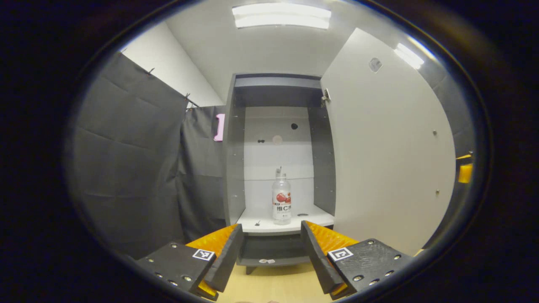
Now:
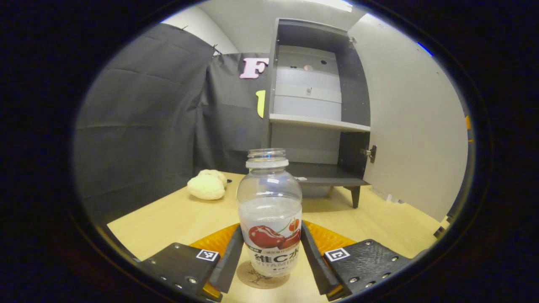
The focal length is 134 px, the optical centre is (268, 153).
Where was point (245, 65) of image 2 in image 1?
[218, 123]
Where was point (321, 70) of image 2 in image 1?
[291, 140]
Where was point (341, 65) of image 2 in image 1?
[313, 127]
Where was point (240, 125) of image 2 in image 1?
[219, 194]
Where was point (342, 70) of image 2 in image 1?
[314, 134]
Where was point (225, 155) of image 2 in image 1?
[209, 222]
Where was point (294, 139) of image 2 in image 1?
hidden
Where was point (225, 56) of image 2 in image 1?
[198, 111]
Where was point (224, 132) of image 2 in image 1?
[206, 201]
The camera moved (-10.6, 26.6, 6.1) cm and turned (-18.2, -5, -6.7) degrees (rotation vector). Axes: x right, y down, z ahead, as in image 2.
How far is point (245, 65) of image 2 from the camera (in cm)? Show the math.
Same point in image 1: (218, 123)
Lens distortion: too large to triangulate
Depth by eye ≈ 117.8 cm
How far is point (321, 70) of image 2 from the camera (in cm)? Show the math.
Same point in image 1: (291, 140)
Lens distortion: too large to triangulate
Depth by eye ≈ 59.4 cm
